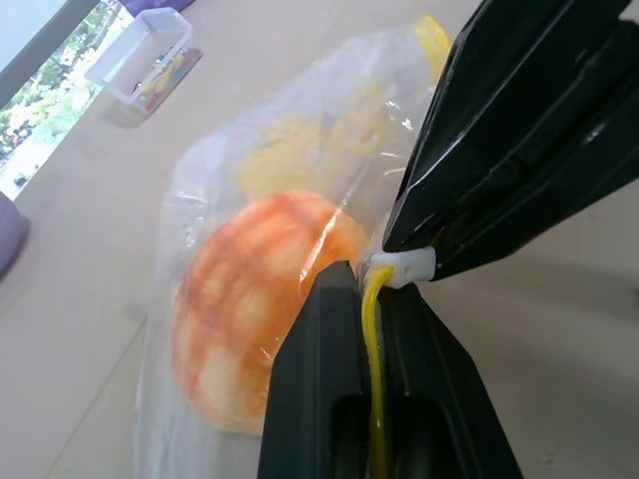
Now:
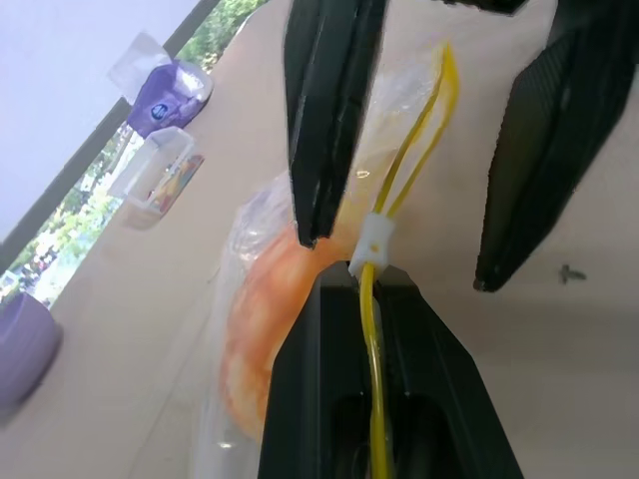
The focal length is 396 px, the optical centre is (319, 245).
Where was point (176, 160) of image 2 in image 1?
[169, 50]
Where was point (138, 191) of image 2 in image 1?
[121, 80]
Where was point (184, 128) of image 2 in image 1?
[181, 12]
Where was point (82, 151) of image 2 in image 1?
[60, 16]
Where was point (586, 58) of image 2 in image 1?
on the gripper
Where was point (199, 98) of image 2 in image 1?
out of view
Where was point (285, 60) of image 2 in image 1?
moved
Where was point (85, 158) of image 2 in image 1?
[63, 26]
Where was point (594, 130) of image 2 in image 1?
on the gripper
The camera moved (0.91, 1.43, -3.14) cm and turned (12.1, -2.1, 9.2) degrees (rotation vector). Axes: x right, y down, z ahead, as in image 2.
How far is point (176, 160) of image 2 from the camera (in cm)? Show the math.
In image 1: (169, 50)
Lens distortion: small
Without the rotation = (169, 50) rotated by (-12.1, 2.1, -9.2) degrees = (175, 169)
Disparity in y = 169 - 160 = 9 px, too small to triangulate
Depth by eye ~ 43.2 cm
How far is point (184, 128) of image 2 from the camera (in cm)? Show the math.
In image 1: (181, 12)
Lens distortion: small
Without the rotation = (181, 12) rotated by (-12.1, 2.1, -9.2) degrees = (183, 136)
Disparity in y = 136 - 128 = 8 px, too small to triangulate
Depth by eye ~ 52.0 cm
